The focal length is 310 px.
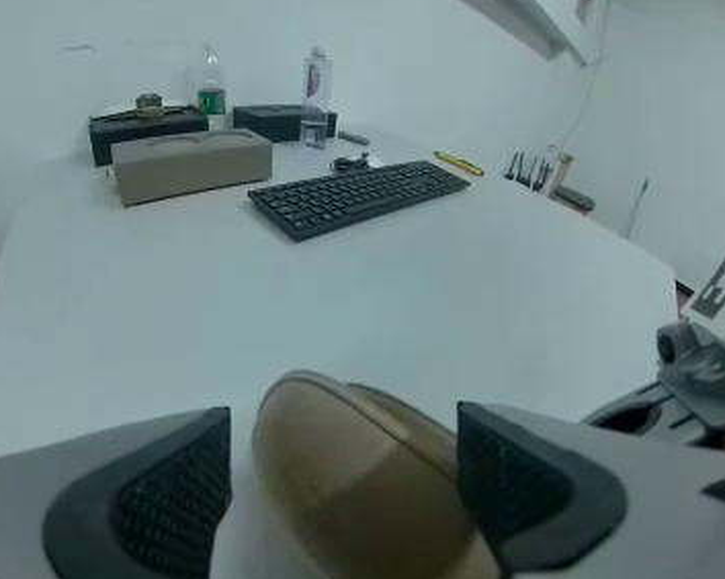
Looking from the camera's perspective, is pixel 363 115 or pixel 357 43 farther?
pixel 363 115

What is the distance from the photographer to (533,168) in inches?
87.27

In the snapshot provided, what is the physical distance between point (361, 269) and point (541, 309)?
0.214 metres

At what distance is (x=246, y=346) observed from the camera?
0.233 meters

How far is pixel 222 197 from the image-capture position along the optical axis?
0.414 meters

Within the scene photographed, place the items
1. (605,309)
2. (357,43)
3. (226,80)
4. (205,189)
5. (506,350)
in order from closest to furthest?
(506,350)
(605,309)
(205,189)
(226,80)
(357,43)

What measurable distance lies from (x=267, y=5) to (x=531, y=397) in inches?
36.97

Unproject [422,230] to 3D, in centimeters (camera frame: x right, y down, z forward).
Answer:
(8.7, -8.5, 43.3)

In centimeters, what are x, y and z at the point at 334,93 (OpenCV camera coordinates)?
(-8.4, -62.3, 85.7)

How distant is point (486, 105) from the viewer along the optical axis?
1.471 meters

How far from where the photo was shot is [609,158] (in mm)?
2180

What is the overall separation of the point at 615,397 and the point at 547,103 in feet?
8.644

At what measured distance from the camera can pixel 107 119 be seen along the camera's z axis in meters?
0.463

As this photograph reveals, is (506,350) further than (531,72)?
No

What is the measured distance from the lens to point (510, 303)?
1.089 ft

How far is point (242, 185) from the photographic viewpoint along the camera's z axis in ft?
1.501

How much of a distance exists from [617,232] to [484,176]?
8.610 ft

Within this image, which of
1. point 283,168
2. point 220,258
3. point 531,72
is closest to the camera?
point 220,258

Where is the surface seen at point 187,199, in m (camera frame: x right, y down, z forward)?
(-0.255, -0.129, 0.396)

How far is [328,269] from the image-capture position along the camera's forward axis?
0.329 metres

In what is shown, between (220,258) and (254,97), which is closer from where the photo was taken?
(220,258)

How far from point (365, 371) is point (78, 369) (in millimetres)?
222

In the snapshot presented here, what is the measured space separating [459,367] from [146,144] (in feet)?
1.707
